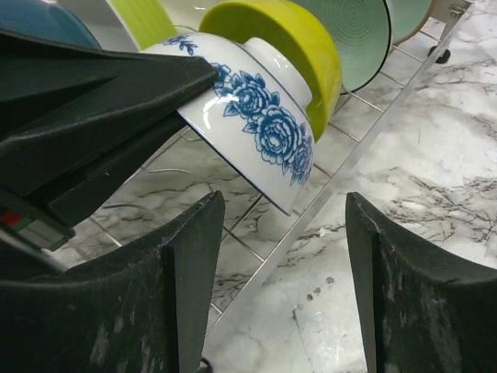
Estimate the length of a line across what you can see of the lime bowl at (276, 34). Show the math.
Actual size ~ 8.5 cm
Opposite edges: (233, 0), (336, 98)
Apparent size = sqrt((336 - 233)**2 + (98 - 0)**2) = 142 px
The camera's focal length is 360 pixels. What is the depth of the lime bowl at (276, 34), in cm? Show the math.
Depth = focal length * actual size / apparent size = 360 * 8.5 / 142 = 21.5 cm
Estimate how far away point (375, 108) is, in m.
0.36
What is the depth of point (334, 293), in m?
0.26
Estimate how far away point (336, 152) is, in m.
0.33
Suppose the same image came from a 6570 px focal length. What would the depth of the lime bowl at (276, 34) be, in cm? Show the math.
Depth = focal length * actual size / apparent size = 6570 * 8.5 / 142 = 393.3 cm
